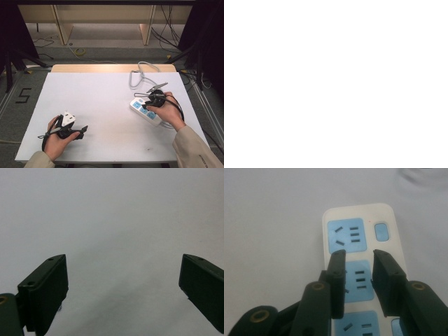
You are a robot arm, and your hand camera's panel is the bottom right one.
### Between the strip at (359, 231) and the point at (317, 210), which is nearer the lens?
Going with the strip at (359, 231).

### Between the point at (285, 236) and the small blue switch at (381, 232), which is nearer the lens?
Going with the small blue switch at (381, 232).

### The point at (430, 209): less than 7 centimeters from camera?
No

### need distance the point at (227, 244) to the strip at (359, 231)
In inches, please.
Estimated: 6.1 inches.

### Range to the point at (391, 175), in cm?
The camera is 19.4 centimeters from the point at (391, 175).

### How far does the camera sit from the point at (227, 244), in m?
0.185 meters or so.

